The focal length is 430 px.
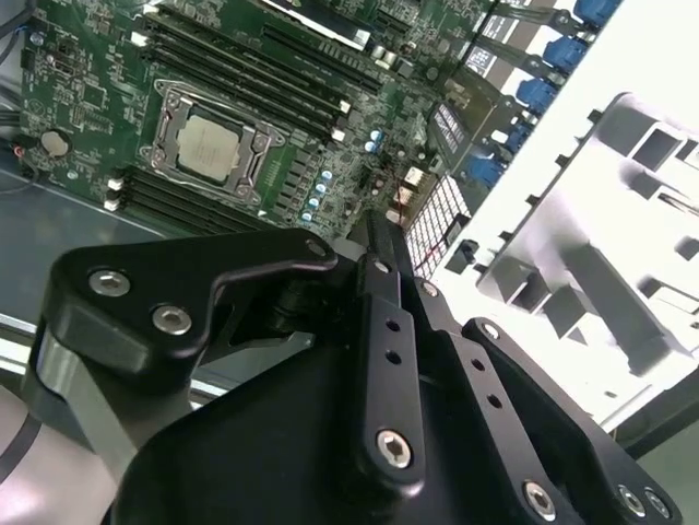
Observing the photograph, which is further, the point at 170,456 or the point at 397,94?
the point at 397,94

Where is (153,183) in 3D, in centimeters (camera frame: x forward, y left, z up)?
(35.8, 16.2, 6.3)

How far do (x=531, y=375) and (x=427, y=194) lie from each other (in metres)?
0.226

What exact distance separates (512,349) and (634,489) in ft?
0.133

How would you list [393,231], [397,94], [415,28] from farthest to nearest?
[397,94] → [415,28] → [393,231]

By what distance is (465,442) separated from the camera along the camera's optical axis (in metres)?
0.080

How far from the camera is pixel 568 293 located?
0.407m

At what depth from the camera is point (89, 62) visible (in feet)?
1.024

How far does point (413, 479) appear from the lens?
6.2cm

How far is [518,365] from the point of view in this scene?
0.110 meters

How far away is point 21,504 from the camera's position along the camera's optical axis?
1.182ft

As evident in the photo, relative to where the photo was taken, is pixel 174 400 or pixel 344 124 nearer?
pixel 174 400

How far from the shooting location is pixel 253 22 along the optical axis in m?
0.295

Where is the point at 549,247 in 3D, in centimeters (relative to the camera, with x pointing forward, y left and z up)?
(39.2, -18.4, 1.0)

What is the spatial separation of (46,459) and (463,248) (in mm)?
413

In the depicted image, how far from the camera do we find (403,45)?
297mm

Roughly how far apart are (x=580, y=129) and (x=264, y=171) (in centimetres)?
25.5

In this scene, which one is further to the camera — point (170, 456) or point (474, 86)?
point (474, 86)

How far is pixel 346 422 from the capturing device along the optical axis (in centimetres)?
7.0

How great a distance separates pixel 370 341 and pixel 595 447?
0.053m

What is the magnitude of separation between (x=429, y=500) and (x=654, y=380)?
29.2cm

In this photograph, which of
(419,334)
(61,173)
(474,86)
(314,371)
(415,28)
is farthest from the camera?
(61,173)

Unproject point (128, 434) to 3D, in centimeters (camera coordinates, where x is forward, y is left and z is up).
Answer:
(6.4, 3.3, -2.6)
